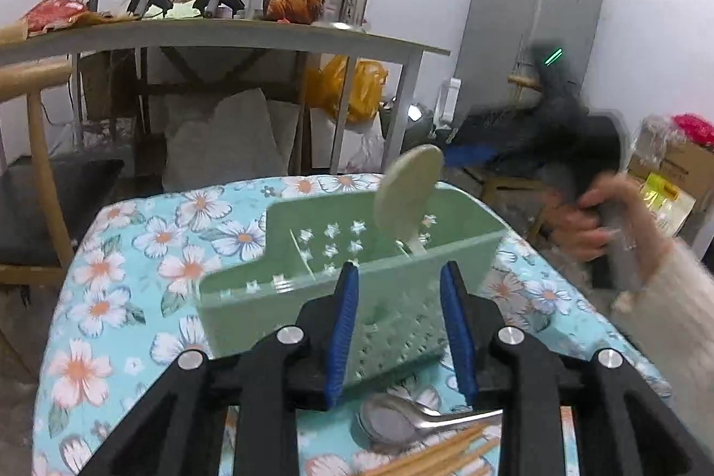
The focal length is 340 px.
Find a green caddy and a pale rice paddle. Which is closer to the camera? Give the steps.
Green caddy: pixel (264, 294), depth: about 13.0 cm
Pale rice paddle: pixel (407, 184), depth: about 20.5 cm
Comparison: 13.0 < 20.5
Closer: green caddy
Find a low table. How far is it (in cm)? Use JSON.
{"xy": [124, 263], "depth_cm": 26.0}
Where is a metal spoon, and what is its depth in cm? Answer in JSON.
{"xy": [410, 420], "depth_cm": 20.3}
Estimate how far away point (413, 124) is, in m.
1.779
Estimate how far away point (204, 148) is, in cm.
97.3
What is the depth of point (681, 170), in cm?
114.8
